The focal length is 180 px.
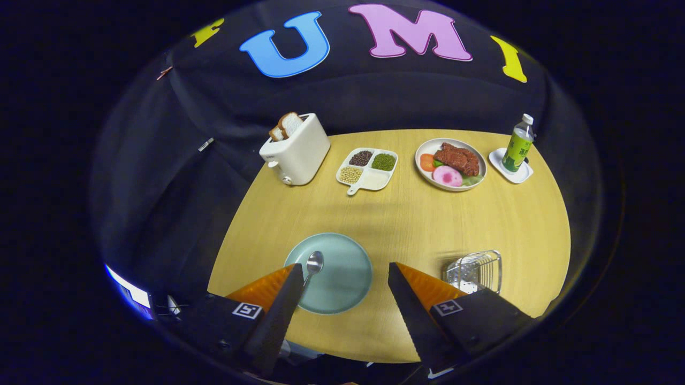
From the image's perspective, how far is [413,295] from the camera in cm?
8.7

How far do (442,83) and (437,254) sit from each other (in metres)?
0.61

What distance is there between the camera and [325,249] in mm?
379

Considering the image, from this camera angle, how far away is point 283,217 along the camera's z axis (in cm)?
49.5

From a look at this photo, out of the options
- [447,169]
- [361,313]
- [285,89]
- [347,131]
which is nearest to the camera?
[361,313]

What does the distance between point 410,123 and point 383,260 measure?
578mm

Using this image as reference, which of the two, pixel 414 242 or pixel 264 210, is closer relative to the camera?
pixel 414 242

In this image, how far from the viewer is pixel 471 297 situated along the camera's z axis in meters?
0.06

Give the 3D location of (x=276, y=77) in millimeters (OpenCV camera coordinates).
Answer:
(-269, -534, 469)

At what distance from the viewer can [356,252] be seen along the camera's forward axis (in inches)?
13.81

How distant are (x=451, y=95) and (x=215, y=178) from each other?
3.958 ft

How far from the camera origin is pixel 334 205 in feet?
1.53

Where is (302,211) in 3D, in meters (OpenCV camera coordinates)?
(-0.127, 0.039, 0.488)

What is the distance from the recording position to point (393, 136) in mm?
593

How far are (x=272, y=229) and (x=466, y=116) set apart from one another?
836 mm

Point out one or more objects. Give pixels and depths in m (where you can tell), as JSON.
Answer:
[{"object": "green bottle", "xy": [518, 145]}, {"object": "metal spoon", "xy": [313, 264], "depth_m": 0.362}, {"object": "wire cutlery holder", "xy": [476, 271]}, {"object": "pale green plate", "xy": [342, 280], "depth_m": 0.322}, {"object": "white toaster", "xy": [297, 149], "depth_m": 0.458}]

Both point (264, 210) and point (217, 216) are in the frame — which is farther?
point (217, 216)

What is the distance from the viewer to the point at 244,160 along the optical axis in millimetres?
891
